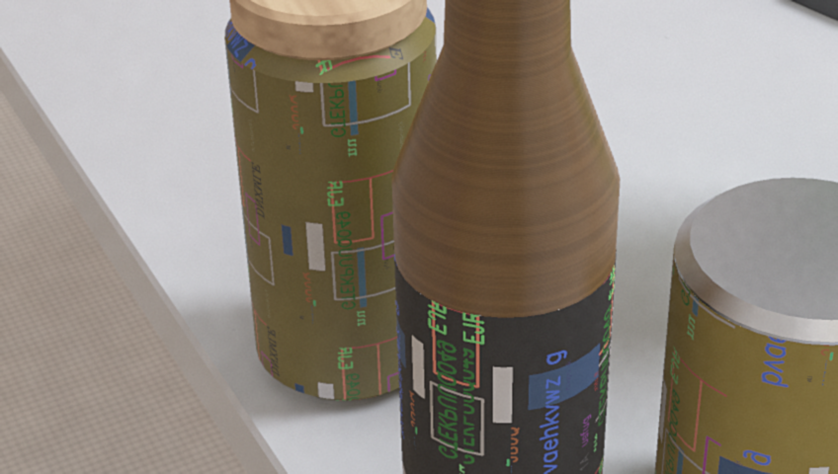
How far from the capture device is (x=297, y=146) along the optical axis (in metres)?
0.511

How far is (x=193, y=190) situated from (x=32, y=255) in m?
1.387

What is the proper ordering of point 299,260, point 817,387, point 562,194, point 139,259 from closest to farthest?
point 562,194, point 817,387, point 299,260, point 139,259

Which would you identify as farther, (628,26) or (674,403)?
(628,26)

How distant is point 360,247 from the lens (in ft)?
1.747

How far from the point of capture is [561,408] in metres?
0.453

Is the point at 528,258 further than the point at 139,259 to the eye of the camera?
No

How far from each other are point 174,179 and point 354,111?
205mm

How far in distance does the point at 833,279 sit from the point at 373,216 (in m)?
0.149

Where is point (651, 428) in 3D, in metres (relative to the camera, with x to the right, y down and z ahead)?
(0.078, 0.064, 0.563)

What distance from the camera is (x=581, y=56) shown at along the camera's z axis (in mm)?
764

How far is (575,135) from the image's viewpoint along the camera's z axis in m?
0.415

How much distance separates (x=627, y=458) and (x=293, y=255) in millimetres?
129

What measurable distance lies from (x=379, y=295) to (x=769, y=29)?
31.5cm

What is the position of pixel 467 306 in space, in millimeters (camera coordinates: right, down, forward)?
(13, 18, 430)

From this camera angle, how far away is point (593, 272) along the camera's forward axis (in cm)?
43.3

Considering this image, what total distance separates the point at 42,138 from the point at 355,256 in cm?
26.2

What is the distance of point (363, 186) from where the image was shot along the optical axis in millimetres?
519

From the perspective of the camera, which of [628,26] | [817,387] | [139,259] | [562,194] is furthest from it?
[628,26]

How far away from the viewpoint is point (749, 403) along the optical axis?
0.453 metres

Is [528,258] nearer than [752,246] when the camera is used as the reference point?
Yes

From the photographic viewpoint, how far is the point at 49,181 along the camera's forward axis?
84.52 inches

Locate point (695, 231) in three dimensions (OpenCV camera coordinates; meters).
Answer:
(0.077, -0.002, 0.467)
